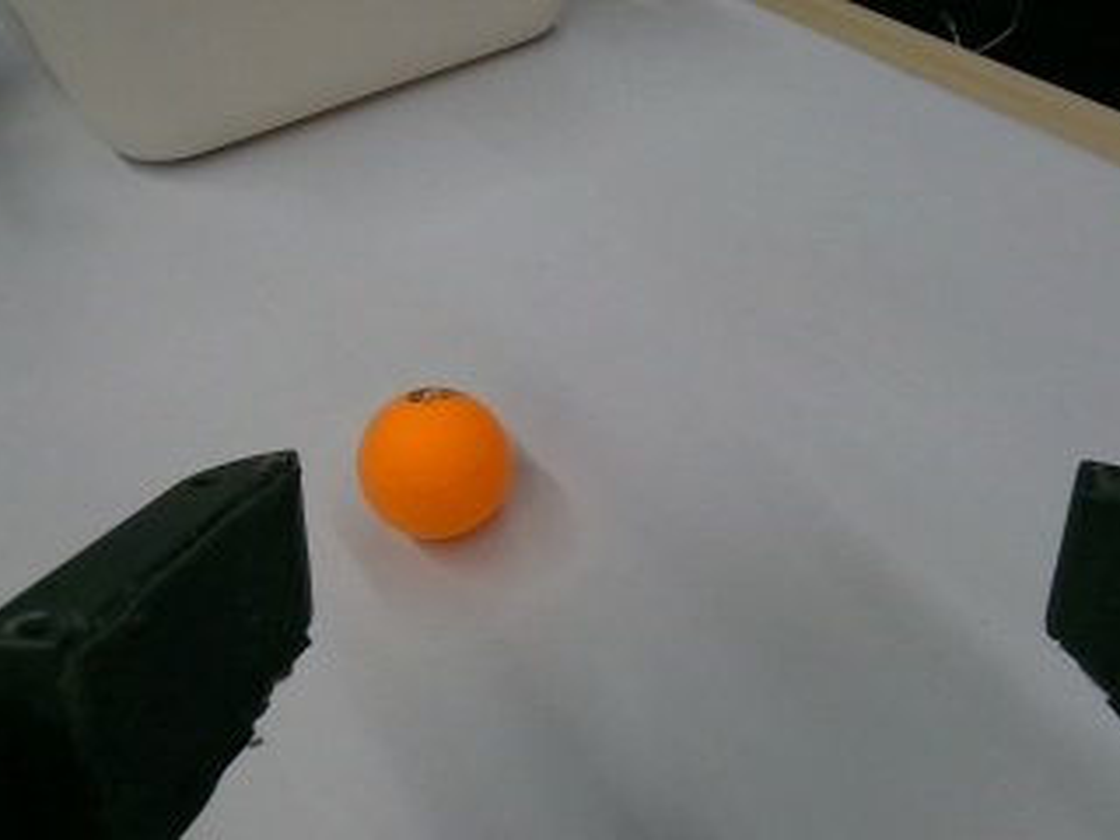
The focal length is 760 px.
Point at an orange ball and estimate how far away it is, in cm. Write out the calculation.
Position in the image: (435, 446)
Edges: (358, 463), (509, 463)
Size in the image = 509 - 358 = 151 px
True size ≈ 3.8 cm
Depth = focal length · true size / size in the image = 760 · 3.8 / 151 = 19.1 cm
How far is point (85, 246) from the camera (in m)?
0.292
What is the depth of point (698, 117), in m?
0.362
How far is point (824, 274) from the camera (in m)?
0.289
